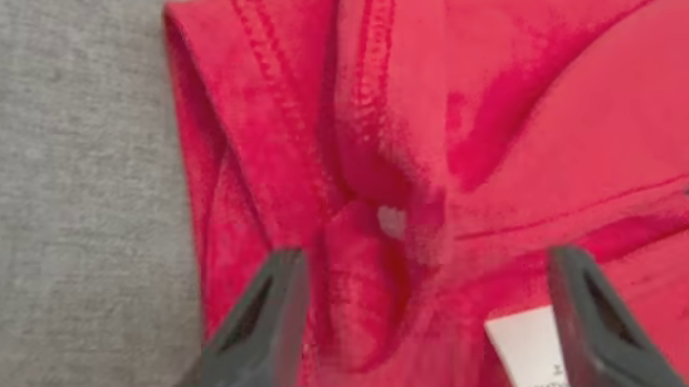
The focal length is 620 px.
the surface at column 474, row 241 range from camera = 13.2 centimetres.
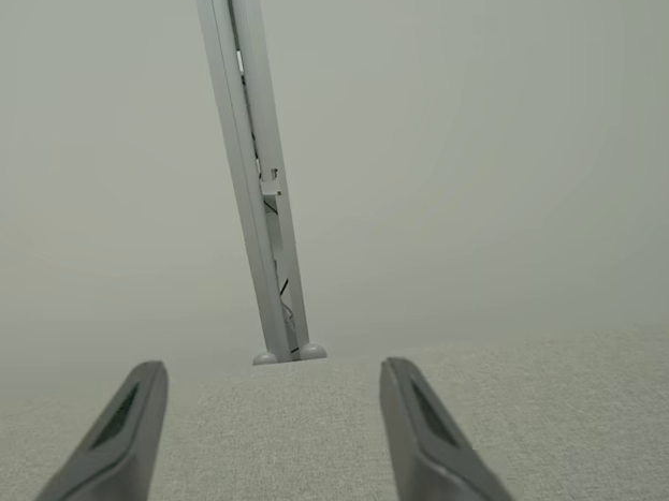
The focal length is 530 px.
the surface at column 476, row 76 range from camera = 71.0 centimetres.
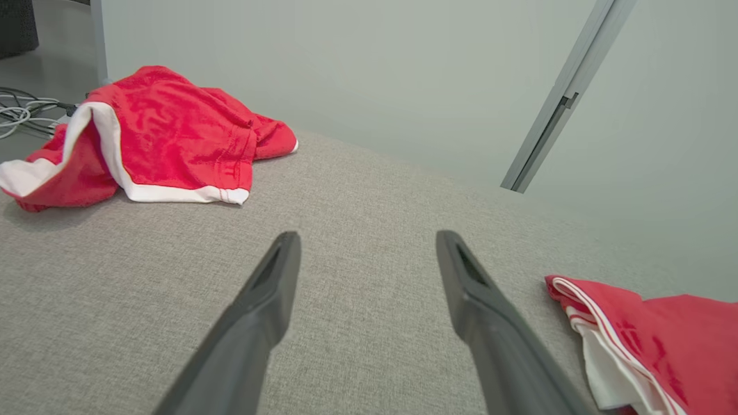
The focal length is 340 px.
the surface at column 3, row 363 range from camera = 15.9 centimetres.
